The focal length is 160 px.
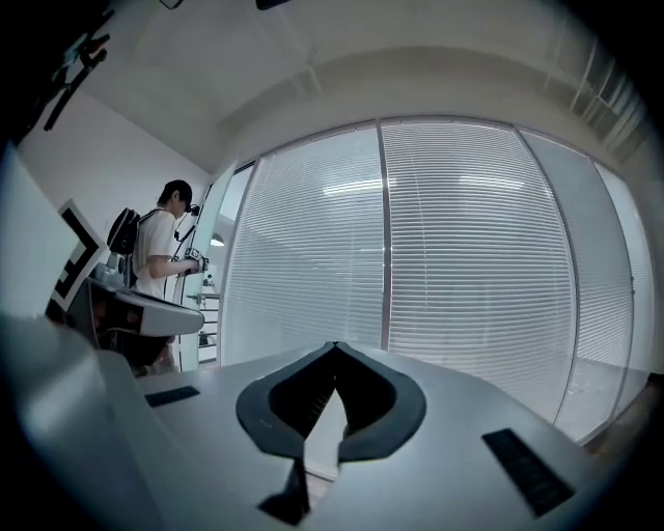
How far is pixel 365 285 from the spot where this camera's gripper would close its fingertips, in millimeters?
540

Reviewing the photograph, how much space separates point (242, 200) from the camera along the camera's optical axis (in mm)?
1059

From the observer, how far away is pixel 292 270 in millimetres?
771

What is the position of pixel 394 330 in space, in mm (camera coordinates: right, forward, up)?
(234, 544, -254)

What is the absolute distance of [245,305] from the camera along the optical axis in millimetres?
844

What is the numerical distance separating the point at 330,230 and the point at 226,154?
5.430ft

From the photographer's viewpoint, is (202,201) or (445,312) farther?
(202,201)

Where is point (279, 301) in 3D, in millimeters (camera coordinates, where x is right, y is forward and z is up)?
(-270, 761, -193)

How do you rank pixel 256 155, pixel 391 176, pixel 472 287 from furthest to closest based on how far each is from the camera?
pixel 256 155, pixel 391 176, pixel 472 287

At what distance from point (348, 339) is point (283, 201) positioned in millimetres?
831

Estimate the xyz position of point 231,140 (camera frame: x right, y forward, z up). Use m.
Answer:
(-1.083, 1.254, 1.319)

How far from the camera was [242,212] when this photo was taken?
1036 mm

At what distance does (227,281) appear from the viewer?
942 millimetres

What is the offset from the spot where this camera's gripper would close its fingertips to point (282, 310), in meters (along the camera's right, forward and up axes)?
(-0.242, 0.636, -0.183)

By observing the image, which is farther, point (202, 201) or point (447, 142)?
point (202, 201)

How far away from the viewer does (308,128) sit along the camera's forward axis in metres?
0.94

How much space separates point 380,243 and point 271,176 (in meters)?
0.92

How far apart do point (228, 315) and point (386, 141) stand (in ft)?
4.67

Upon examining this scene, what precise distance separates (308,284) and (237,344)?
2.068 ft

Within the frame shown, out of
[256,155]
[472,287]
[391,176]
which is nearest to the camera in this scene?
[472,287]

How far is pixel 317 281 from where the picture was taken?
2.322ft

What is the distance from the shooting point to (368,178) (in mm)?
721

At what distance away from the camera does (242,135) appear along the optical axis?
1191 millimetres

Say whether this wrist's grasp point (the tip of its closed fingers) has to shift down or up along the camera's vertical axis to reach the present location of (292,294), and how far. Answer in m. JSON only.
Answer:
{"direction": "down", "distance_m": 0.097}

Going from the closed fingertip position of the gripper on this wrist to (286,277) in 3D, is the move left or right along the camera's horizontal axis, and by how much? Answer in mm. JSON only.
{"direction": "left", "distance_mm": 225}

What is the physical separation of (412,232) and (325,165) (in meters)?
0.64

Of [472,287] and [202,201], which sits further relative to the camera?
[202,201]
